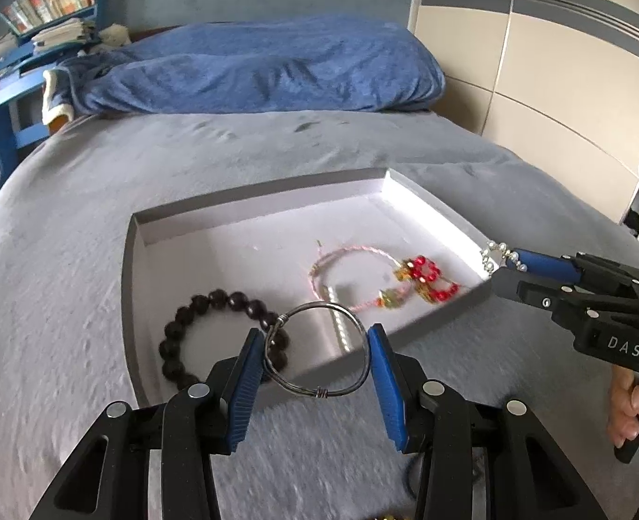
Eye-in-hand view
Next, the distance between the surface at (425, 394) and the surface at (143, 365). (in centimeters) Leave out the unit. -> 14.4
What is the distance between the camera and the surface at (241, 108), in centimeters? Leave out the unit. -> 75.3
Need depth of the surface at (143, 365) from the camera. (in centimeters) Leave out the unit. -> 13.2
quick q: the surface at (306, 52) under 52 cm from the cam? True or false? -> False
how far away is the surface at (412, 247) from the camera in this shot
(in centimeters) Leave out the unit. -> 27.6
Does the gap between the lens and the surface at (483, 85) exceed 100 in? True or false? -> False
